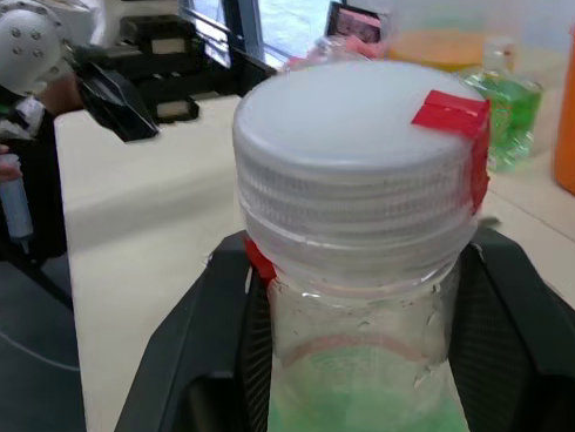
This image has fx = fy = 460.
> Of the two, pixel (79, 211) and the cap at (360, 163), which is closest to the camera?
I'd say the cap at (360, 163).
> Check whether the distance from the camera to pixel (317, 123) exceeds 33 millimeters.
yes
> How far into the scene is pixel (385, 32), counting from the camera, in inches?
24.8 inches, roughly.
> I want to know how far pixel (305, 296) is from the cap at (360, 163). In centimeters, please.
Around 2.4 centimeters.
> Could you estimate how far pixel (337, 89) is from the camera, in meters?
Approximately 0.075 meters.
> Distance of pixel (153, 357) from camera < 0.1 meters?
yes
